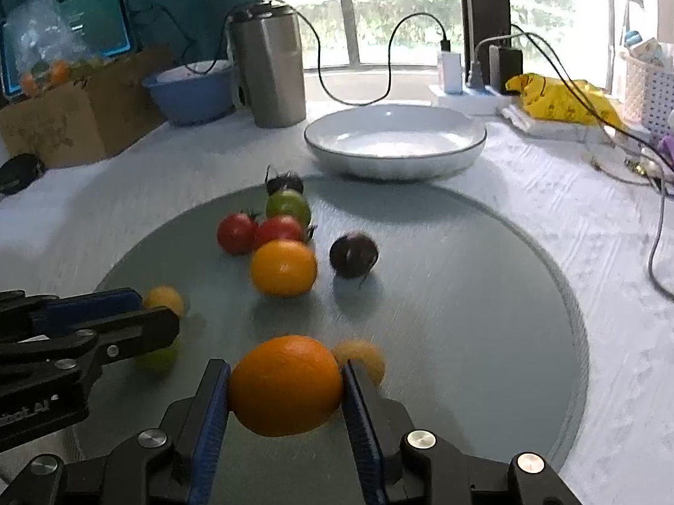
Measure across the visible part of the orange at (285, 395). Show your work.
True span ≈ 3.0 cm
Opposite edges: (277, 337), (291, 434)
Apparent span = √((291 − 277)² + (434 − 337)²) = 98 px
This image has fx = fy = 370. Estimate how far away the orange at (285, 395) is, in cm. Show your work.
Depth = focal length × true span ÷ apparent span = 370 × 3.0 ÷ 98 = 11.3 cm
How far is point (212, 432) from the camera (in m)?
0.088
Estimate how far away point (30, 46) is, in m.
0.407
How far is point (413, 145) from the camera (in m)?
0.342
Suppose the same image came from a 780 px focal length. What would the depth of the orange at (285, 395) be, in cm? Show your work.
Depth = focal length × true span ÷ apparent span = 780 × 3.0 ÷ 98 = 23.9 cm
